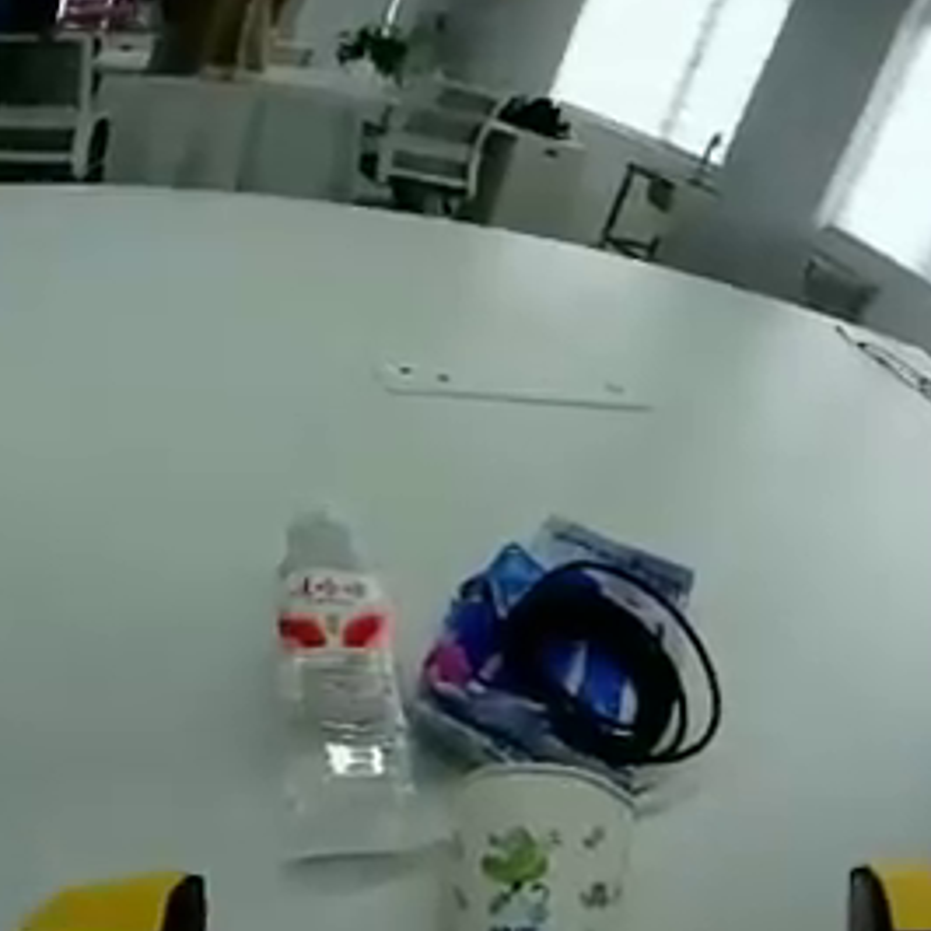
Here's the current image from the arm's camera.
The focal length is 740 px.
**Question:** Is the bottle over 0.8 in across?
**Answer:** yes

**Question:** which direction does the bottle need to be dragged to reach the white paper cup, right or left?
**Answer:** right

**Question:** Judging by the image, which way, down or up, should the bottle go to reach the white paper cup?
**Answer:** down

